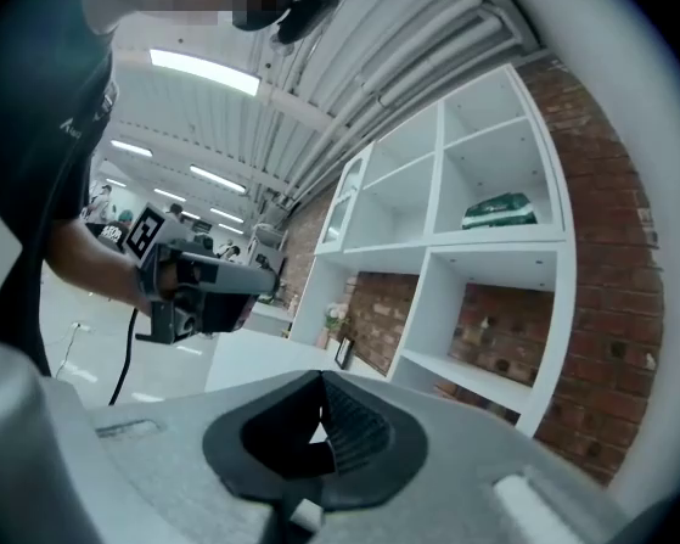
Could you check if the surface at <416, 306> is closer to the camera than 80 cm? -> Yes
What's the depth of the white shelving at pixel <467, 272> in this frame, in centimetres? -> 44.6 cm
